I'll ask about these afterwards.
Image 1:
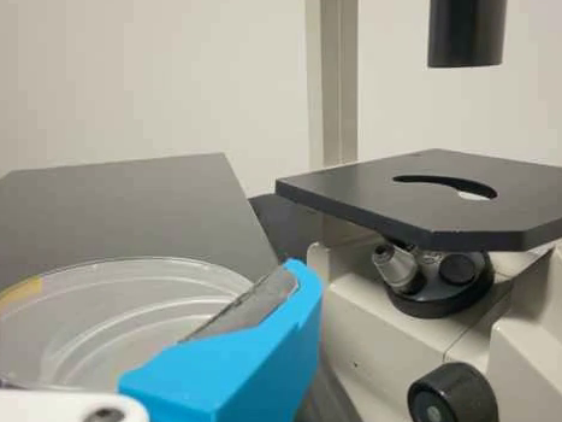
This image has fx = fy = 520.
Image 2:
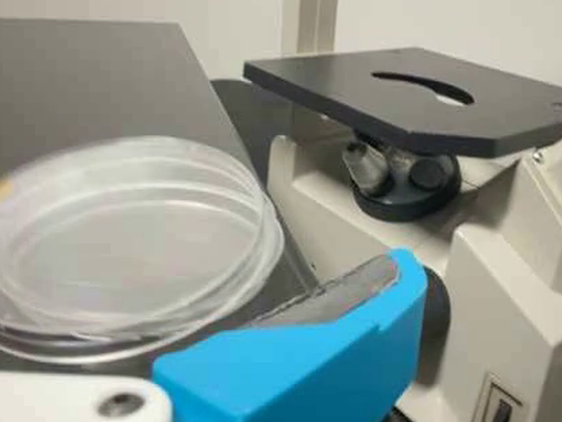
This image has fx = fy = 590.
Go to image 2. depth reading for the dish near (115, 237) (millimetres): 218
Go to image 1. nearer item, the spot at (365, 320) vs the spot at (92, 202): spot at (365, 320)
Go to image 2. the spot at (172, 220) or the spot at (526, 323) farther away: spot at (526, 323)
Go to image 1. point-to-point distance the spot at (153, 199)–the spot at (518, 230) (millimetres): 290
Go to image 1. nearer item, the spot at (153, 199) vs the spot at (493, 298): spot at (493, 298)
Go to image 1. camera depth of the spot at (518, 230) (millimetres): 255
